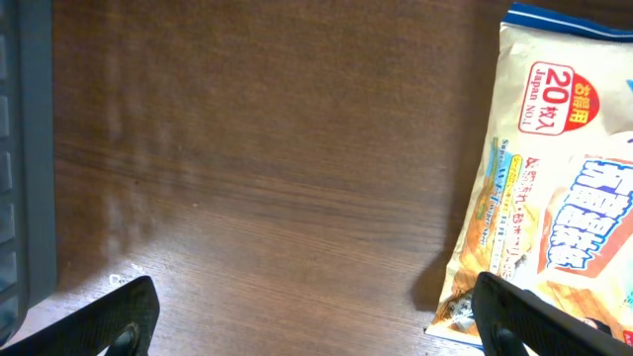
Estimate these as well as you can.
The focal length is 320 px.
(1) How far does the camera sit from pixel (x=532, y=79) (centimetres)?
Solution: 17.7 centimetres.
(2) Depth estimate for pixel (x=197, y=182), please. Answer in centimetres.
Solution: 25.2 centimetres.
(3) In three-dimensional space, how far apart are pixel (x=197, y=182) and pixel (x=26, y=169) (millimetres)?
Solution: 125 millimetres.
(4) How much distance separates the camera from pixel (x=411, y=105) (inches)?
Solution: 8.7 inches.
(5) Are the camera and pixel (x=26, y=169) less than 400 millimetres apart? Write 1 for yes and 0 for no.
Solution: 1
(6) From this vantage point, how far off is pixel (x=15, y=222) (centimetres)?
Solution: 23.3 centimetres.
